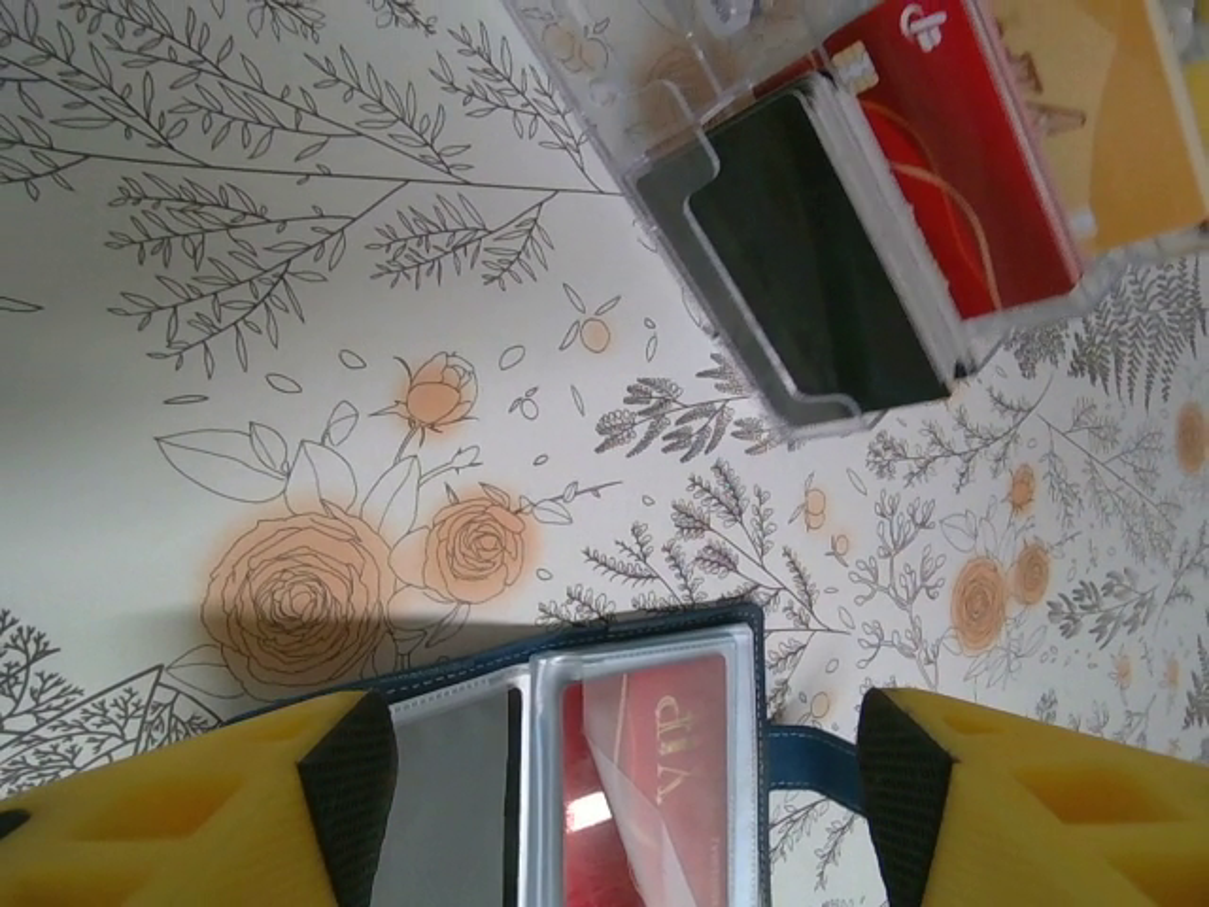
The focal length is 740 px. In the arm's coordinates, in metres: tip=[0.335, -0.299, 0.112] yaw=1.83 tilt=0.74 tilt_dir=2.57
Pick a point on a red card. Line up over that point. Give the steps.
Red card: at (920, 61)
Where the gripper would land: (397, 610)
Error right in the image ≈ 0.097 m
Error up in the image ≈ 0.123 m
Image right, in the arm's axes = (cos(yaw), sin(yaw)) = (cos(1.83), sin(1.83)) = (-0.256, 0.967)
Image up, in the arm's axes = (-sin(yaw), cos(yaw)) = (-0.967, -0.256)
Move = error right · image right + error up · image up = 0.097 · (-0.256, 0.967) + 0.123 · (-0.967, -0.256) = (-0.144, 0.062) m
New position = tip + move = (0.335, -0.299) + (-0.144, 0.062) = (0.191, -0.237) m
Length of the move = √((-0.144)² + 0.062²) = 0.157 m
Lined up before the move (within 0.02 m)? 0.157 ≥ 0.02, so no
